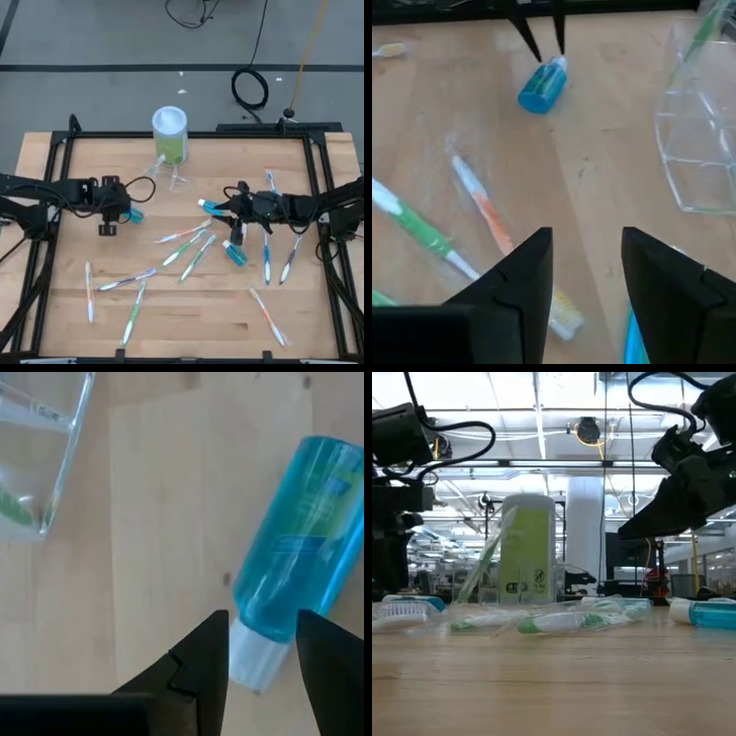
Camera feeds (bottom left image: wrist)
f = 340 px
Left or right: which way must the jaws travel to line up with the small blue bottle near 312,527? right
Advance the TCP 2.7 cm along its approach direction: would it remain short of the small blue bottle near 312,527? no
